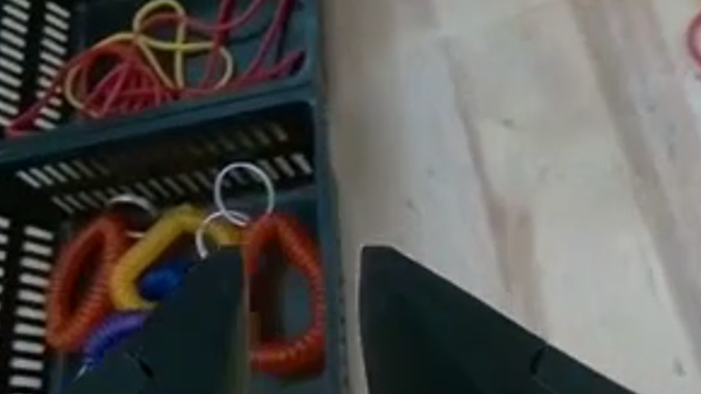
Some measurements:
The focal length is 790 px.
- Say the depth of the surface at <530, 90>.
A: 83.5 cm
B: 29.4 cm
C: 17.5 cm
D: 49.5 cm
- B: 29.4 cm
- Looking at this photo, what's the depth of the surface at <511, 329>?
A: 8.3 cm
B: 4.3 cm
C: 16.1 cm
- A: 8.3 cm
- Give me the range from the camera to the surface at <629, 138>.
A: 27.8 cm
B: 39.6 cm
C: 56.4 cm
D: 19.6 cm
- A: 27.8 cm
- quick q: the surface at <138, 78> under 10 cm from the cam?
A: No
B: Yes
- A: No
